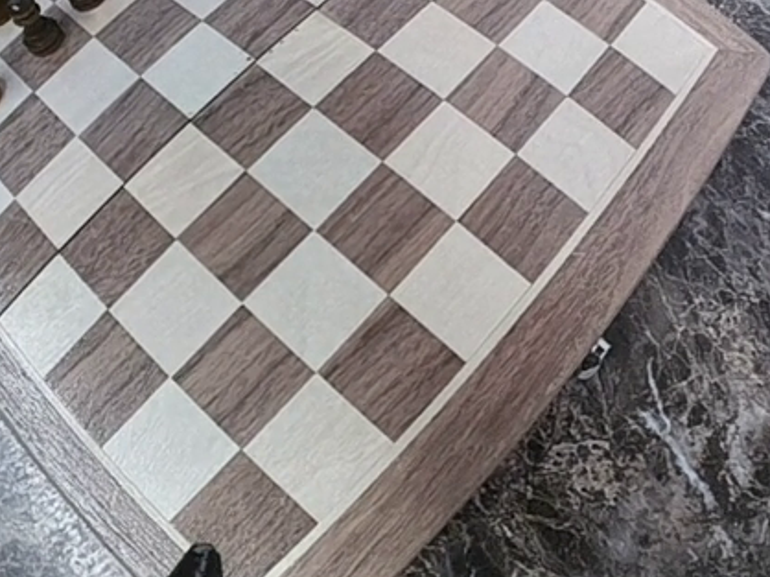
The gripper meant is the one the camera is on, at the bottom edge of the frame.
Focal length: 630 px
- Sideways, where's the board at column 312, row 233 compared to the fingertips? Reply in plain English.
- Laterally, the board at column 312, row 233 lies away from the gripper tips by 0.007 metres left.
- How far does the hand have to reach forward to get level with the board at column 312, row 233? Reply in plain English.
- The board at column 312, row 233 lies ahead of the gripper tips, along the gripper axis, by 0.112 metres.
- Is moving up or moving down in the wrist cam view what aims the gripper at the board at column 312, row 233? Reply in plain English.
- In the gripper's camera frame, the direction toward the board at column 312, row 233 is up.
